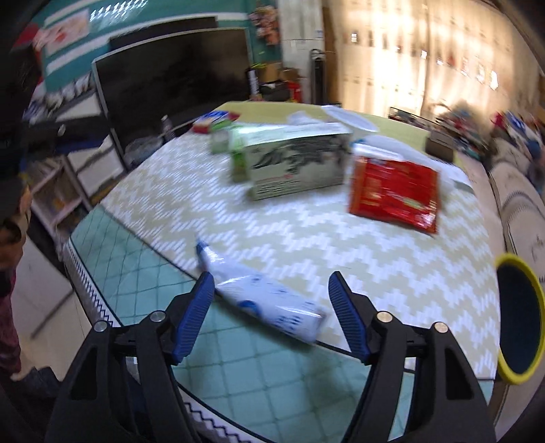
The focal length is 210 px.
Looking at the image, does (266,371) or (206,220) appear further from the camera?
(206,220)

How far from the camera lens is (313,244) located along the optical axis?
191 mm

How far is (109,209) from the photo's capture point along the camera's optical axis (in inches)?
10.69

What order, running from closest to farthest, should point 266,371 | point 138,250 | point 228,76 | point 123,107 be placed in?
point 266,371 → point 138,250 → point 123,107 → point 228,76

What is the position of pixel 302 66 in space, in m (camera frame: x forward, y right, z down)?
(1.958, 0.378, -1.853)

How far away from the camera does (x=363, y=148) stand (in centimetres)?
22.3

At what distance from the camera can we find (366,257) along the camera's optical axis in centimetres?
17.4

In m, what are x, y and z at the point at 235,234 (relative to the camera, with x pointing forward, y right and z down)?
(0.207, -0.035, 0.011)

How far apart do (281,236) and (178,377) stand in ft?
0.51

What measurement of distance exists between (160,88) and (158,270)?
1686mm

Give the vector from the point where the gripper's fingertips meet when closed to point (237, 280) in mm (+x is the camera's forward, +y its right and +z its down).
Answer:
(16, -25, 4)

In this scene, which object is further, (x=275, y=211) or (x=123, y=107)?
(x=123, y=107)

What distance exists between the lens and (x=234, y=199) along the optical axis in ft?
0.81

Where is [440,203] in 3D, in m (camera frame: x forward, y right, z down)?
(0.211, 0.226, -0.025)

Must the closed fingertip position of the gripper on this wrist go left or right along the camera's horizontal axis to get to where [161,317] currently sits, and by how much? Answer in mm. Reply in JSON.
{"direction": "left", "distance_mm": 44}

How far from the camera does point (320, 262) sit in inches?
6.95

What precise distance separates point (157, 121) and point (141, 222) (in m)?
1.55

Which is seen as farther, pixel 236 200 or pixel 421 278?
pixel 236 200

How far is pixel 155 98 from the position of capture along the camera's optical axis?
4.050ft

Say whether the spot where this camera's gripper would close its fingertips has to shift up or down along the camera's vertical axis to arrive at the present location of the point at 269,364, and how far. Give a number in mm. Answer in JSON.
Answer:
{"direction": "down", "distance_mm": 61}

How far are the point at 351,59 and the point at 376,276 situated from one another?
9.579ft

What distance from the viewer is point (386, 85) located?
1.89m

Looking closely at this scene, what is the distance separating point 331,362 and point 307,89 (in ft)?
8.65

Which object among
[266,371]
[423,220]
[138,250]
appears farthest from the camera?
[138,250]

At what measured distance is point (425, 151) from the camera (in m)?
0.30

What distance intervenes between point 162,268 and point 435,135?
479 millimetres

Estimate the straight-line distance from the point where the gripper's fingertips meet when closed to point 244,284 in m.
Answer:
0.02
